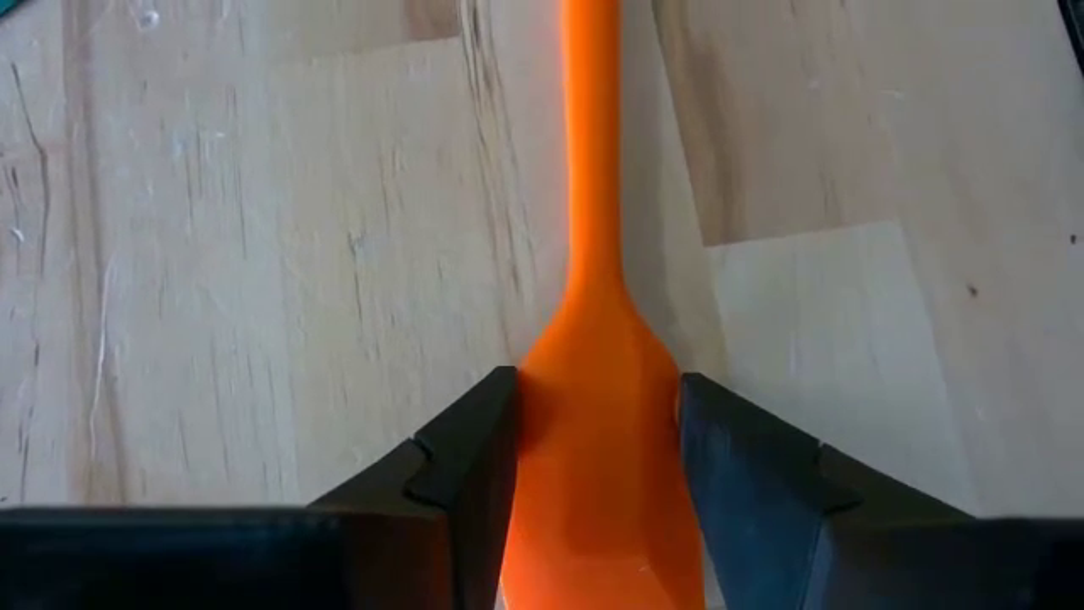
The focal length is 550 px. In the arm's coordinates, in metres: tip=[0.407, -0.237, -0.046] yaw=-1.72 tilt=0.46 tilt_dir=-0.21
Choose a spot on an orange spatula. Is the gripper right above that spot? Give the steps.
Orange spatula: pixel (603, 536)
Going straight down, the gripper lands at: (596, 404)
Error right in the picture ≈ -0.001 m
Error up in the picture ≈ -0.022 m
Picture right, in the arm's axes = (cos(yaw), sin(yaw)) = (cos(-1.72), sin(-1.72)) = (-0.149, -0.989)
Picture up, in the arm's axes = (-sin(yaw), cos(yaw)) = (0.989, -0.149)
Move = error right * picture right + error up * picture up = -0.001 * (-0.149, -0.989) + (-0.022) * (0.989, -0.149) = (-0.022, 0.004) m
Goal = tip + move = (0.407, -0.237) + (-0.022, 0.004) = (0.385, -0.233) m
Distance to move = sqrt((-0.022)^2 + 0.004^2) = 0.022 m
Lined up (within 0.02 m)? 0.022 >= 0.02, so no
